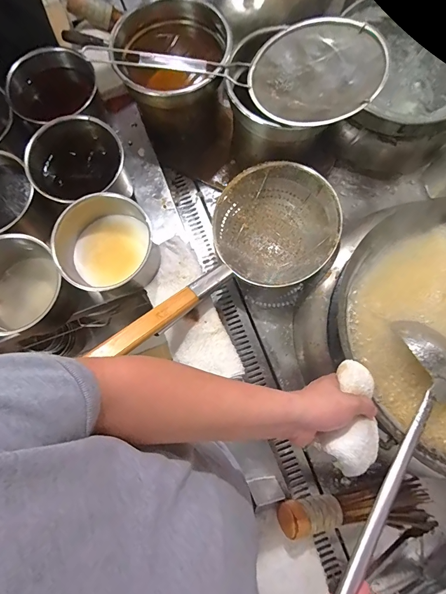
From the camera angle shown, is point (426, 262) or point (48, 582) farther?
point (426, 262)

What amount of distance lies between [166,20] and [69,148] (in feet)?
1.01

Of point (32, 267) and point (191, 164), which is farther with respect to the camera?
point (191, 164)

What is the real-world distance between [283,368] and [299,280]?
0.19m

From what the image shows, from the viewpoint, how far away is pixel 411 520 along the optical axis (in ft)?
2.07

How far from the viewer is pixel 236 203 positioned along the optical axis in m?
0.71

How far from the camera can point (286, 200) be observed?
704mm

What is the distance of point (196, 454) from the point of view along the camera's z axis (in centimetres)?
39.3

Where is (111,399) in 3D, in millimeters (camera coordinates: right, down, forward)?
(-100, 92, 294)

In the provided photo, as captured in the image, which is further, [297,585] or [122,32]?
[122,32]

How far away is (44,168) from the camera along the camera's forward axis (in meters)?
0.64

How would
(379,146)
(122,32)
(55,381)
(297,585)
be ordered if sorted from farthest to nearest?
(379,146), (122,32), (297,585), (55,381)

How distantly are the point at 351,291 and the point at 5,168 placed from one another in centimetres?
69.2

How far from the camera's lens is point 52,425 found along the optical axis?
0.759 ft

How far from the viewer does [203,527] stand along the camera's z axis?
316 mm

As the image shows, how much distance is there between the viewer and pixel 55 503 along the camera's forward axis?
195 millimetres

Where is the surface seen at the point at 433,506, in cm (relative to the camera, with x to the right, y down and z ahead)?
(40.8, 40.6, 63.2)

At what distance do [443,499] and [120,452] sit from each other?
2.182 feet

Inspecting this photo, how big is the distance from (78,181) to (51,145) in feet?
0.25

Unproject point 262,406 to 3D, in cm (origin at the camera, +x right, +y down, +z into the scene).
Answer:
(4.4, 12.1, 36.1)

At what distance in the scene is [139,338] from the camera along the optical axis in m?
0.53

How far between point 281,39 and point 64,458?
76.0 centimetres

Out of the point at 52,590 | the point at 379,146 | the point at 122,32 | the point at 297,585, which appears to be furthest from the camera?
the point at 379,146
